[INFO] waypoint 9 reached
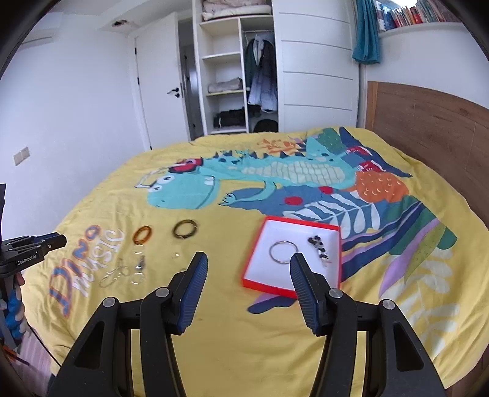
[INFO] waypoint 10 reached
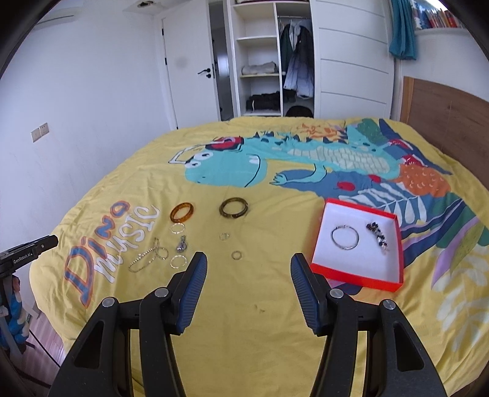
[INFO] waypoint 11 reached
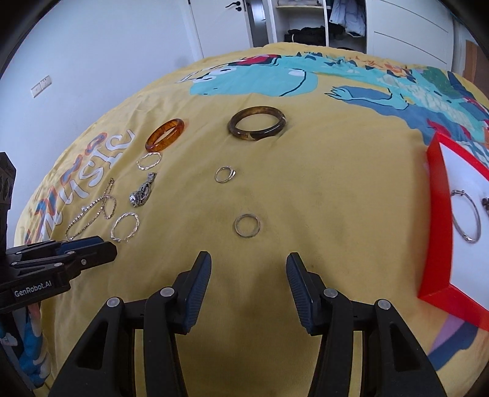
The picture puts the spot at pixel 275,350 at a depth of 92 mm.
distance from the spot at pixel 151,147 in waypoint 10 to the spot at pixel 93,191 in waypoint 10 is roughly 487 mm
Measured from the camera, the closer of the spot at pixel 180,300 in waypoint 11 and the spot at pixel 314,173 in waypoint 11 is the spot at pixel 180,300 in waypoint 11.
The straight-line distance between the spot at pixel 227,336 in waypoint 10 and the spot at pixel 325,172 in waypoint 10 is 577 mm.
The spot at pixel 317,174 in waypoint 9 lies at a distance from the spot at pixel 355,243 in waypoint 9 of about 394 mm.
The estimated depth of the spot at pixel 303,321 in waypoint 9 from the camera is 309 mm.
